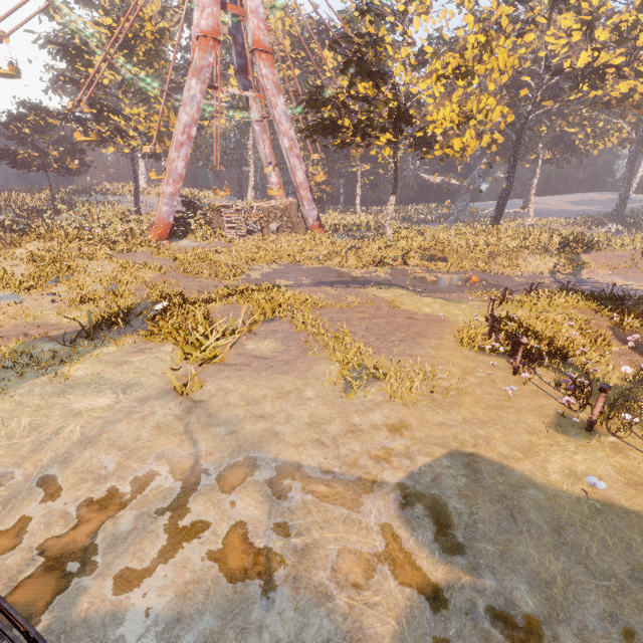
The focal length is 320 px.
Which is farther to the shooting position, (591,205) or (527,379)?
(591,205)

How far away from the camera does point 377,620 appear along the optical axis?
3172 millimetres

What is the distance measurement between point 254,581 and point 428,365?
6.07 metres

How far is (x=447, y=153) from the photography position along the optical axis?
23.2 metres

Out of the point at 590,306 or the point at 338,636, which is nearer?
the point at 338,636

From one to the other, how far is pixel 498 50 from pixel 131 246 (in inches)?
1022

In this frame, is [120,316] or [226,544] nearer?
[226,544]

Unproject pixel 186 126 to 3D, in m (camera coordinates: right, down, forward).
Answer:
(-10.72, -15.51, 25.52)

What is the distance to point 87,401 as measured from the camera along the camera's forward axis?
6098 mm

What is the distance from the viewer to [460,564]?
12.1 ft

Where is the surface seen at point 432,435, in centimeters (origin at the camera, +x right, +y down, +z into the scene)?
(198, 204, 575)

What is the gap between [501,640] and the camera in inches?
121

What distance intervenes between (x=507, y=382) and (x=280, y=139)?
98.1 ft

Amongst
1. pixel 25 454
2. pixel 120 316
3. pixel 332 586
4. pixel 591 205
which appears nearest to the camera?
pixel 332 586

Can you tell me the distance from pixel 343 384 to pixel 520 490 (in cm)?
362

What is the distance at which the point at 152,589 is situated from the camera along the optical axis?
338cm

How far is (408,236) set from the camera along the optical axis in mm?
28516

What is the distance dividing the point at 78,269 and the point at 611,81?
42531 mm

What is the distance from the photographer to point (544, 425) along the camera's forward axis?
6.09 meters

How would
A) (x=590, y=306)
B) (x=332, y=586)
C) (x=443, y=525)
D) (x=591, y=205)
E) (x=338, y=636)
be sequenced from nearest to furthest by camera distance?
(x=338, y=636) → (x=332, y=586) → (x=443, y=525) → (x=590, y=306) → (x=591, y=205)

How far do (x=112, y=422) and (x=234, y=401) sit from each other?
2090 millimetres

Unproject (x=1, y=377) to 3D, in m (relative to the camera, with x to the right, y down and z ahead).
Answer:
(-6.71, 1.17, 6.74)

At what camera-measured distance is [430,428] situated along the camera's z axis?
591 cm
